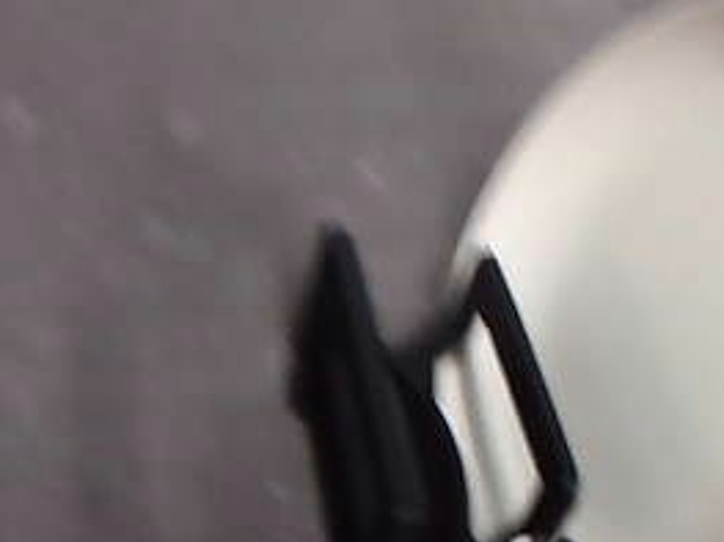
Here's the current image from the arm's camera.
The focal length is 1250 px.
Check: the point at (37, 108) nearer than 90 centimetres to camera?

yes

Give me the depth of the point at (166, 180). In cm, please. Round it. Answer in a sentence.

The point at (166, 180) has a depth from the camera of 56 centimetres.

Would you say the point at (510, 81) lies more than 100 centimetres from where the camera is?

no

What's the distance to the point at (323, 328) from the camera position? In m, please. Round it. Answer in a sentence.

The distance from the camera to the point at (323, 328) is 0.43 metres.

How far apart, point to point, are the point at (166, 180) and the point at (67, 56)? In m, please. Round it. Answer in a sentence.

The estimated distance from the point at (67, 56) to the point at (166, 180) is 0.10 metres.

